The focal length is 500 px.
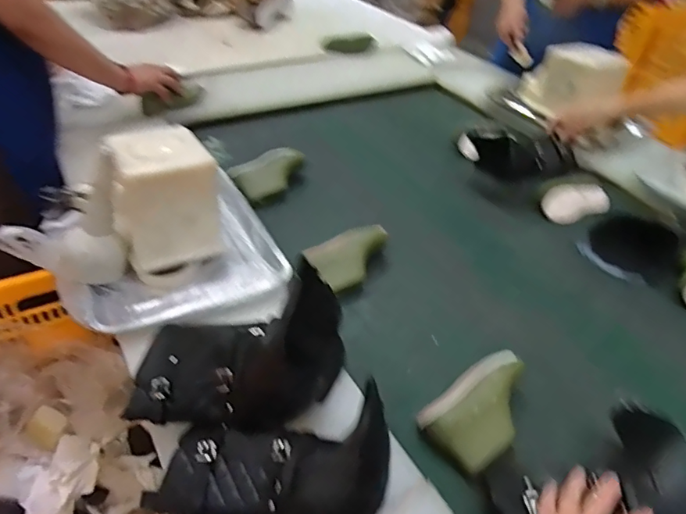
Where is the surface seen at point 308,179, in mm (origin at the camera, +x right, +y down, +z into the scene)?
(-76, -171, 1091)

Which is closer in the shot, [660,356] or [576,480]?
[576,480]

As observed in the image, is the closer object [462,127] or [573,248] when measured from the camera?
[573,248]

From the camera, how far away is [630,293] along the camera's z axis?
91.9 cm

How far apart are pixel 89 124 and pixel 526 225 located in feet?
3.379

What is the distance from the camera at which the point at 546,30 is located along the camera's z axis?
147.4 cm

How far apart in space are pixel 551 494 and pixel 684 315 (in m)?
0.544

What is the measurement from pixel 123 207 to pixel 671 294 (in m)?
0.930

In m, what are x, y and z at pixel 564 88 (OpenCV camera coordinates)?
(0.568, -0.432, 1.273)

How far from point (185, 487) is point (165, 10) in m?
1.757

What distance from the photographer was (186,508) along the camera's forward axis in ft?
1.610

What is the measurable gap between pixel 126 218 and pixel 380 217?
479mm

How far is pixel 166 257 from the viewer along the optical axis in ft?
2.420

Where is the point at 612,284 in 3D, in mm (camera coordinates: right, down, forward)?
(509, 52, 936)

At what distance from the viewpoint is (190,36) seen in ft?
5.463

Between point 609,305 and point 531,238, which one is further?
point 531,238

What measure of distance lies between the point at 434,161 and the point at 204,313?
2.205ft

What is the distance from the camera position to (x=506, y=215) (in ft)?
3.440

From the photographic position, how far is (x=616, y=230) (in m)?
0.936

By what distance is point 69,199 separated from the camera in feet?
2.753

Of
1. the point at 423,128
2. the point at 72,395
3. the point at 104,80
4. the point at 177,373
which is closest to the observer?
the point at 177,373

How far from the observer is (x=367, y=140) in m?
1.179

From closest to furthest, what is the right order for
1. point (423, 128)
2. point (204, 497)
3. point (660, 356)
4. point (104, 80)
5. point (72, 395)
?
point (204, 497)
point (660, 356)
point (72, 395)
point (104, 80)
point (423, 128)
